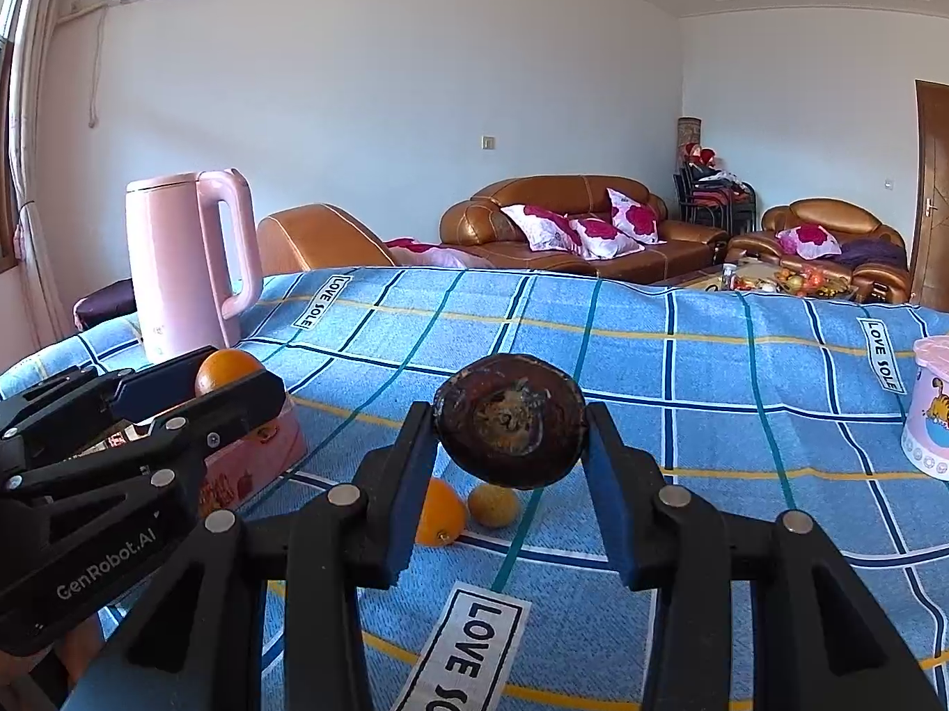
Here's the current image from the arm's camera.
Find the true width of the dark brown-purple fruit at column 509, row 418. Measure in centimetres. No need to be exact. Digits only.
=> 4
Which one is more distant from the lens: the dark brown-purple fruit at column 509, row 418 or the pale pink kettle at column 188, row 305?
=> pale pink kettle
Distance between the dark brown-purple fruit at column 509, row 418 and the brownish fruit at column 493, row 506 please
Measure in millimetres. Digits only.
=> 124
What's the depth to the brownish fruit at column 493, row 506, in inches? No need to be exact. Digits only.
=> 8
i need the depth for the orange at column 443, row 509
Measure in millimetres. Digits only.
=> 190
